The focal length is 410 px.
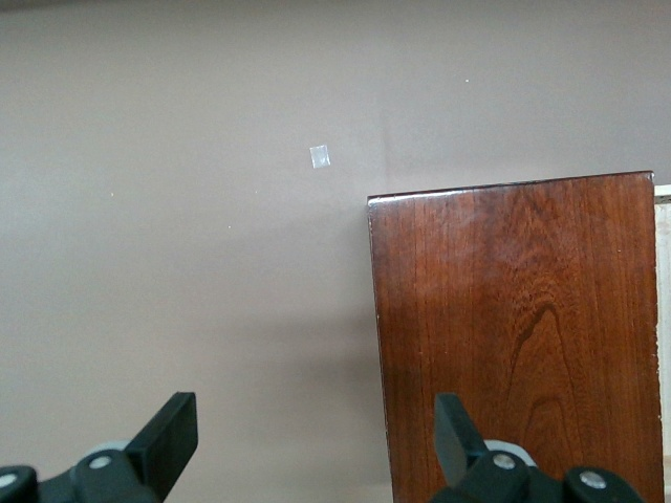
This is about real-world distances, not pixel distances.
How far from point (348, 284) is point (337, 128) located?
0.224m

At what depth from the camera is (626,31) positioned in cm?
54.3

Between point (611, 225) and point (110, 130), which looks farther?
point (110, 130)

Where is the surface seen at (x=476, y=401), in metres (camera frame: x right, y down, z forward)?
(0.131, 0.139, 0.385)

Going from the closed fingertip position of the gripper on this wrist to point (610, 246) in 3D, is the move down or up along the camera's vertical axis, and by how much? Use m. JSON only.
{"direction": "up", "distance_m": 0.071}

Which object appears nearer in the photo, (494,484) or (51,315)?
(494,484)

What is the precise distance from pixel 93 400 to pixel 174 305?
0.674ft

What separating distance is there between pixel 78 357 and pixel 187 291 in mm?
208

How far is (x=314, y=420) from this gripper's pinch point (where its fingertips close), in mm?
486

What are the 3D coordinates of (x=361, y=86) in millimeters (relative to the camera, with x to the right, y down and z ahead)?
(31, -238, 568)

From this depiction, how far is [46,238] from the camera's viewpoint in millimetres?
613

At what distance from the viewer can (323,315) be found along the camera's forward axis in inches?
23.55

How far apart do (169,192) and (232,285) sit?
0.543 feet

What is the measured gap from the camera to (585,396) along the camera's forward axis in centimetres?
37.9

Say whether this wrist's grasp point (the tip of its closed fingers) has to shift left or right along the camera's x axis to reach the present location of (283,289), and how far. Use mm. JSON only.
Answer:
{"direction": "left", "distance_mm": 71}

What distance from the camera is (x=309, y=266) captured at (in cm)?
59.3

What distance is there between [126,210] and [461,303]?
49.9cm

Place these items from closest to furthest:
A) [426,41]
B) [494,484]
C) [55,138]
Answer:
1. [494,484]
2. [426,41]
3. [55,138]

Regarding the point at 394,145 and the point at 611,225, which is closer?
the point at 611,225

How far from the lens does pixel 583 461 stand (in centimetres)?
38.5

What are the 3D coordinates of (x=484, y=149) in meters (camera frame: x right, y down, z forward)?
(0.204, -0.149, 0.566)

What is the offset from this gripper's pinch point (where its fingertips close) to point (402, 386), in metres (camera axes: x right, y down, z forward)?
(0.071, 0.062, 0.223)

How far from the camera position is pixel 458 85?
0.561 meters

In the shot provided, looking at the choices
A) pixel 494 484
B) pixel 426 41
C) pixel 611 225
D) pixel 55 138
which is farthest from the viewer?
pixel 55 138

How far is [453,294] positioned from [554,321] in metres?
0.096

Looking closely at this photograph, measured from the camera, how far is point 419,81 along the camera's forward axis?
0.563m

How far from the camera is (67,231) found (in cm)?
61.0
